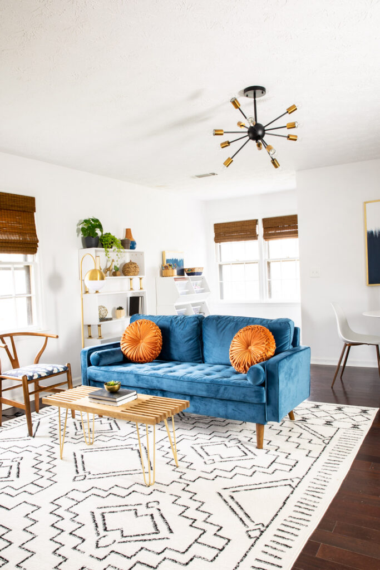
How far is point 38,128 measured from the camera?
3.84m

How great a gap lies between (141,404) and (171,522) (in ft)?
2.76

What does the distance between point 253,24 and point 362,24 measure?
2.01 ft

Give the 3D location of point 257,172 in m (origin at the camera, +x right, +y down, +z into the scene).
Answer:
(0.93, -1.55, 5.96)

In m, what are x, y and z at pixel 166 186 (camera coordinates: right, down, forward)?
(-0.37, -1.51, 6.63)

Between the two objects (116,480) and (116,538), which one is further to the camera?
(116,480)

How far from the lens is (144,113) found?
359 cm

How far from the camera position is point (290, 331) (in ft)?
12.0

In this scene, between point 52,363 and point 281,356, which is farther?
point 52,363

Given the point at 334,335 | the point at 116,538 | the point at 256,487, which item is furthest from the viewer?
the point at 334,335

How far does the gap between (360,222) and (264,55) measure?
339 cm

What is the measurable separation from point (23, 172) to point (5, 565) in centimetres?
389

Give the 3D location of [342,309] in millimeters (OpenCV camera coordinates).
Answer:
(1954, 310, 5516)

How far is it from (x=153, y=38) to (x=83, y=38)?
40 centimetres

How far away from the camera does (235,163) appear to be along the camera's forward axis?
5.41 m

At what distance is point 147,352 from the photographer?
13.5 feet

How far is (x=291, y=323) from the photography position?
3.72 metres

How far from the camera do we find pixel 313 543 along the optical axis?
2.01 meters

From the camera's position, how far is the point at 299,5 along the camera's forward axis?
2219 millimetres

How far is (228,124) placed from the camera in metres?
3.95

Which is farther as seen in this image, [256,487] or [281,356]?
[281,356]

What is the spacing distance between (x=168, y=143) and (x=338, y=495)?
3.49 m

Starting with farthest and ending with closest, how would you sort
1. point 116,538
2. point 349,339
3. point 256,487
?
1. point 349,339
2. point 256,487
3. point 116,538
